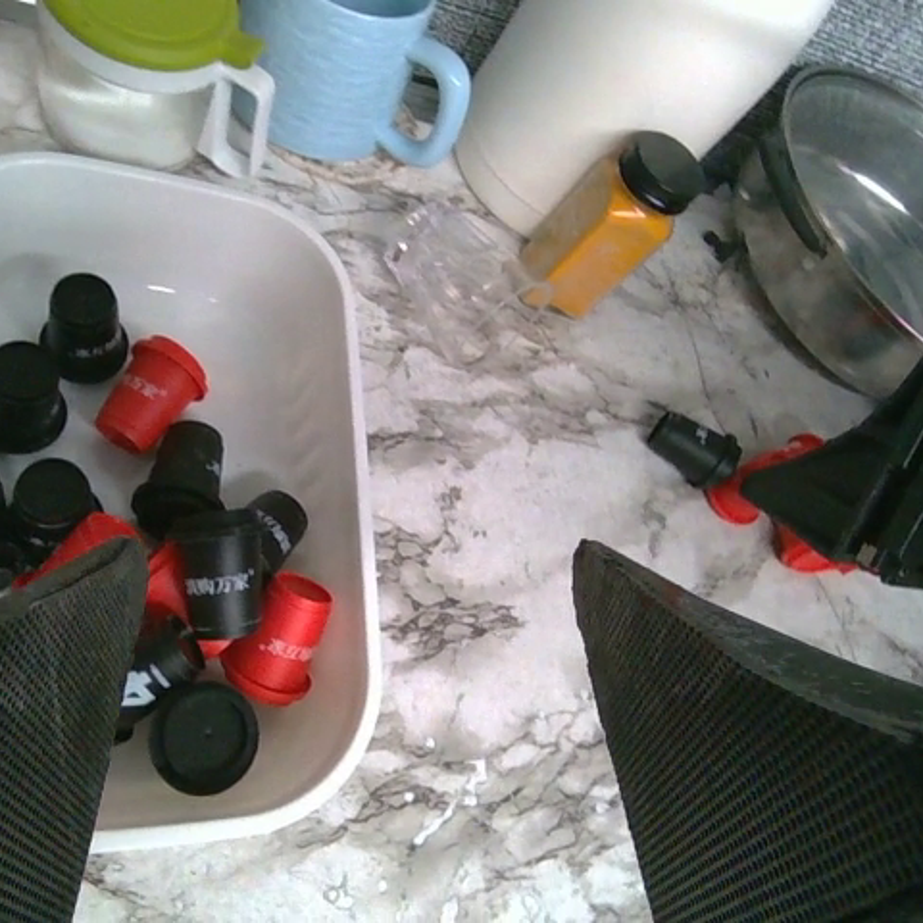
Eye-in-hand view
(1) Would a robot that believes the blue mug at pixel 337,68 is further right than the green-lidded cup at pixel 145,77 in this view be mistaken?
Solution: No
(2) In the camera image, the green-lidded cup at pixel 145,77 is present on which side of the amber bottle at pixel 597,231: right or left?
Solution: Left
(3) When laying out callouts, which side of the amber bottle at pixel 597,231, right or left, is nearer the gripper?
Solution: Left
